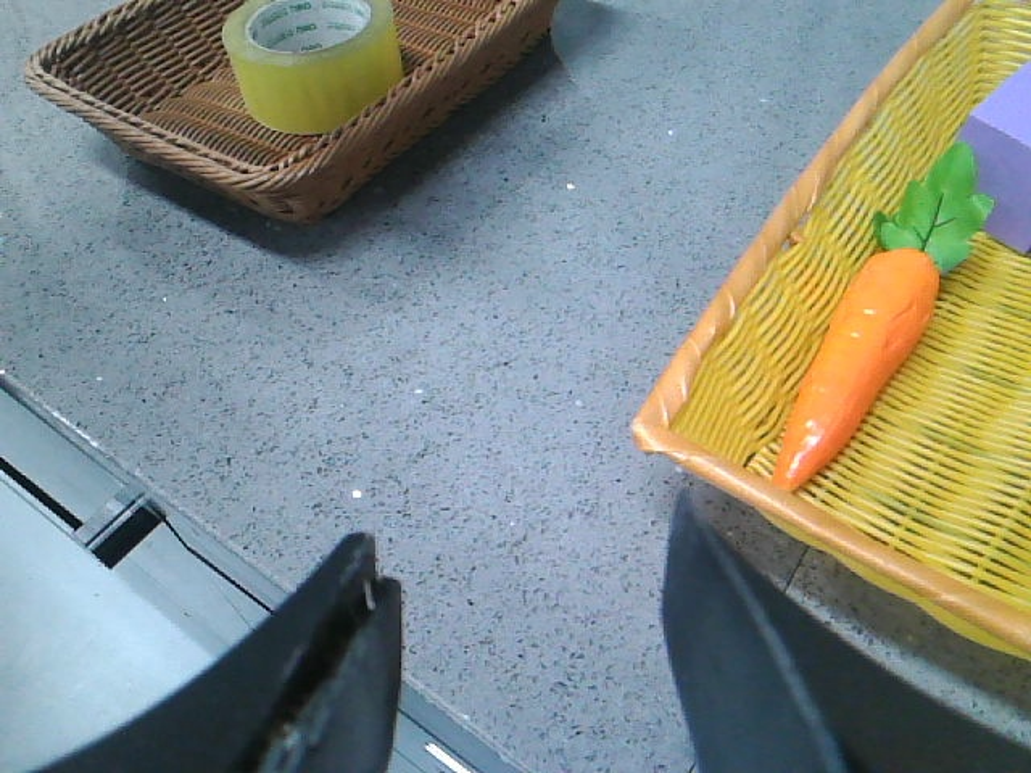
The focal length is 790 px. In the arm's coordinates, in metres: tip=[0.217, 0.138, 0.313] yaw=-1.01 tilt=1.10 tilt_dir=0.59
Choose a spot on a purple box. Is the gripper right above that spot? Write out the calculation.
Purple box: pixel (996, 129)
Where the gripper would land: below the picture
Gap right in the picture ≈ 0.221 m
Gap up in the picture ≈ 0.283 m
Picture right, in the arm's axes = (cos(yaw), sin(yaw)) = (cos(-1.01), sin(-1.01)) = (0.532, -0.847)
Picture up, in the arm's axes = (-sin(yaw), cos(yaw)) = (0.847, 0.532)
Move = gap right × picture right + gap up × picture up = 0.221 × (0.532, -0.847) + 0.283 × (0.847, 0.532) = (0.357, -0.037) m
Target = tip + move = (0.217, 0.138) + (0.357, -0.037) = (0.574, 0.101) m
Length of the move = √(0.357² + (-0.037)²) = 0.359 m
Lined up (within 0.02 m)? 0.359 ≥ 0.02, so no
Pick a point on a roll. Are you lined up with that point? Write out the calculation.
Roll: pixel (313, 60)
Where the gripper would land: below the picture
Gap right in the picture ≈ -0.128 m
Gap up in the picture ≈ 0.410 m
Picture right, in the arm's axes = (cos(yaw), sin(yaw)) = (cos(-1.01), sin(-1.01)) = (0.532, -0.847)
Picture up, in the arm's axes = (-sin(yaw), cos(yaw)) = (0.847, 0.532)
Move = gap right × picture right + gap up × picture up = -0.128 × (0.532, -0.847) + 0.410 × (0.847, 0.532) = (0.279, 0.327) m
Target = tip + move = (0.217, 0.138) + (0.279, 0.327) = (0.496, 0.465) m
Length of the move = √(0.279² + 0.327²) = 0.430 m
Lined up (within 0.02 m)? 0.430 ≥ 0.02, so no
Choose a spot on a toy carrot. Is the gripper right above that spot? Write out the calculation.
Toy carrot: pixel (881, 314)
Where the gripper would land: below the picture
Gap right in the picture ≈ 0.151 m
Gap up in the picture ≈ 0.201 m
Picture right, in the arm's axes = (cos(yaw), sin(yaw)) = (cos(-1.01), sin(-1.01)) = (0.532, -0.847)
Picture up, in the arm's axes = (-sin(yaw), cos(yaw)) = (0.847, 0.532)
Move = gap right × picture right + gap up × picture up = 0.151 × (0.532, -0.847) + 0.201 × (0.847, 0.532) = (0.251, -0.021) m
Target = tip + move = (0.217, 0.138) + (0.251, -0.021) = (0.468, 0.117) m
Length of the move = √(0.251² + (-0.021)²) = 0.252 m
Lined up (within 0.02 m)? 0.252 ≥ 0.02, so no
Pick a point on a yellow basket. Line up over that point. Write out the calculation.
Yellow basket: pixel (922, 506)
Where the gripper would land: below the picture
Gap right in the picture ≈ 0.153 m
Gap up in the picture ≈ 0.126 m
Picture right, in the arm's axes = (cos(yaw), sin(yaw)) = (cos(-1.01), sin(-1.01)) = (0.532, -0.847)
Picture up, in the arm's axes = (-sin(yaw), cos(yaw)) = (0.847, 0.532)
Move = gap right × picture right + gap up × picture up = 0.153 × (0.532, -0.847) + 0.126 × (0.847, 0.532) = (0.188, -0.063) m
Target = tip + move = (0.217, 0.138) + (0.188, -0.063) = (0.405, 0.075) m
Length of the move = √(0.188² + (-0.063)²) = 0.198 m
Lined up already (within 0.02 m)? 0.198 ≥ 0.02, so no
